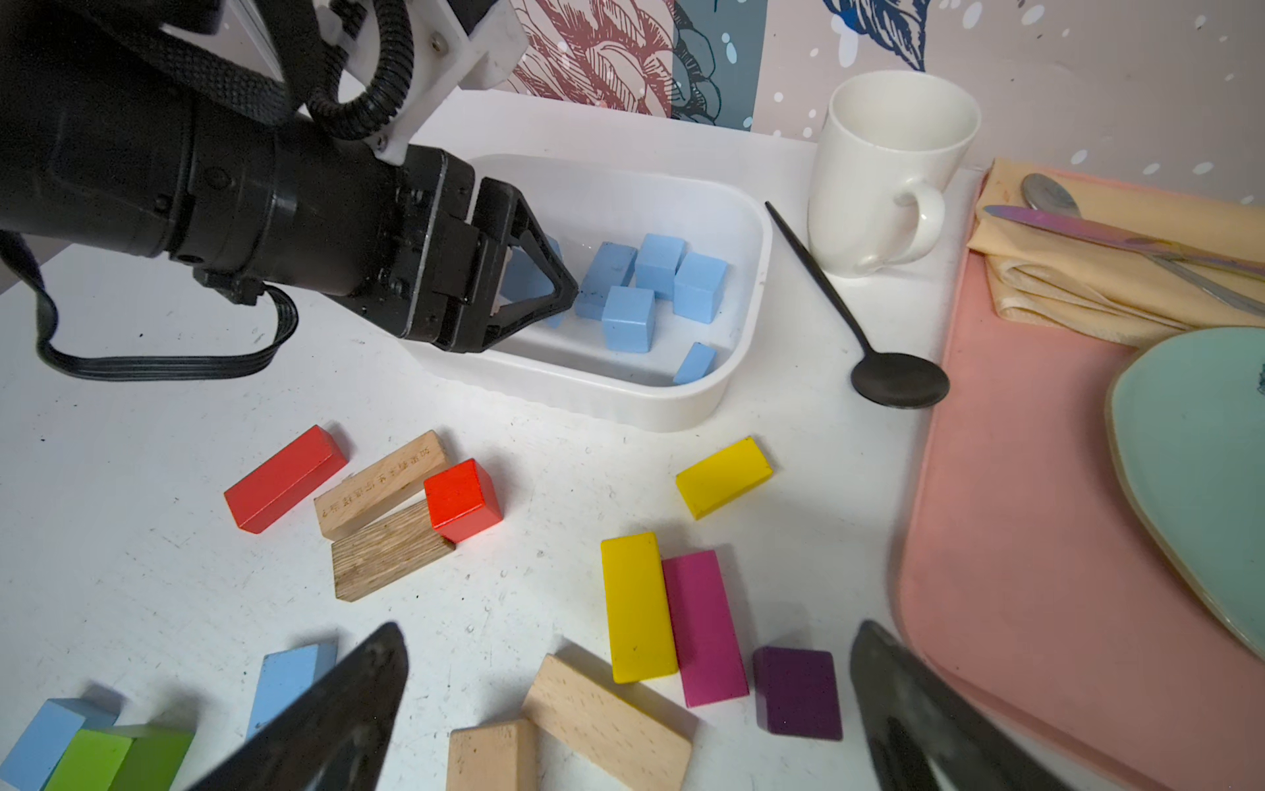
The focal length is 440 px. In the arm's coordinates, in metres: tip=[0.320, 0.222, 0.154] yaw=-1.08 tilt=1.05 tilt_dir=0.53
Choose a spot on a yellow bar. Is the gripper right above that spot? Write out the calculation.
Yellow bar: at (636, 602)
Going straight down, the gripper lands at: (647, 677)
Offset right in the picture ≈ -0.005 m
Offset up in the picture ≈ 0.027 m
Picture right, in the arm's axes = (cos(yaw), sin(yaw)) = (cos(-1.08), sin(-1.08)) = (0.471, -0.882)
Picture up, in the arm's axes = (-sin(yaw), cos(yaw)) = (0.882, 0.471)
Move = offset right · picture right + offset up · picture up = -0.005 · (0.471, -0.882) + 0.027 · (0.882, 0.471) = (0.021, 0.017) m
Target = tip + move = (0.320, 0.222) + (0.021, 0.017) = (0.341, 0.239) m
Length of the move = √(0.021² + 0.017²) = 0.027 m
Lined up (within 0.02 m)? 0.027 ≥ 0.02, so no
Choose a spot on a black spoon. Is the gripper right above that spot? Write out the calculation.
Black spoon: at (890, 383)
Going straight down, the gripper lands at: (647, 677)
Offset right in the picture ≈ 0.146 m
Offset up in the picture ≈ 0.140 m
Picture right, in the arm's axes = (cos(yaw), sin(yaw)) = (cos(-1.08), sin(-1.08)) = (0.471, -0.882)
Picture up, in the arm's axes = (-sin(yaw), cos(yaw)) = (0.882, 0.471)
Move = offset right · picture right + offset up · picture up = 0.146 · (0.471, -0.882) + 0.140 · (0.882, 0.471) = (0.192, -0.063) m
Target = tip + move = (0.320, 0.222) + (0.192, -0.063) = (0.512, 0.159) m
Length of the move = √(0.192² + (-0.063)²) = 0.202 m
Lined up (within 0.02 m)? 0.202 ≥ 0.02, so no
